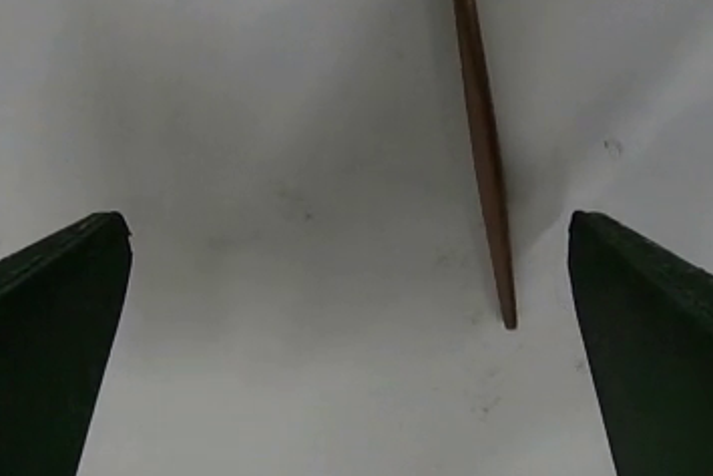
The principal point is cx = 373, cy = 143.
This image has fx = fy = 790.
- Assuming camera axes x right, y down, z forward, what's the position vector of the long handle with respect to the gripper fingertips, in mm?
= (25, -21, -7)
